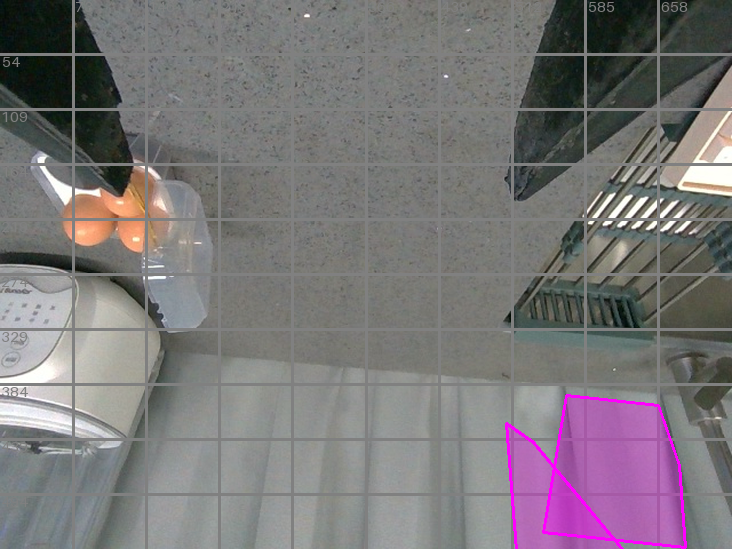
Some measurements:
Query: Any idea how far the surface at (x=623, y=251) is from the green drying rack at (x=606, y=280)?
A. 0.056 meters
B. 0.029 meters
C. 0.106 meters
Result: A. 0.056 meters
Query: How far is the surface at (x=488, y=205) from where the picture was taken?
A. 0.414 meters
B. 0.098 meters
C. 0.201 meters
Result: A. 0.414 meters
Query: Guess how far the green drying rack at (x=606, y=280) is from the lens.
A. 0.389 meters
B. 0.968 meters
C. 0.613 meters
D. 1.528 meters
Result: C. 0.613 meters
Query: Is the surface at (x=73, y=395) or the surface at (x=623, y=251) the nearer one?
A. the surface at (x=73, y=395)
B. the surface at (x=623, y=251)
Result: A. the surface at (x=73, y=395)
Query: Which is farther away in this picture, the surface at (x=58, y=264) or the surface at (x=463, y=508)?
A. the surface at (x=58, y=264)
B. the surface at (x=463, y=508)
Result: B. the surface at (x=463, y=508)
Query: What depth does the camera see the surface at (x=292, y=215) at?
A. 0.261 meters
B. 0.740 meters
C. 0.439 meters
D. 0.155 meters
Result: C. 0.439 meters
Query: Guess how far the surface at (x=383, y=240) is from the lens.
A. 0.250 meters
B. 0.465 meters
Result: B. 0.465 meters
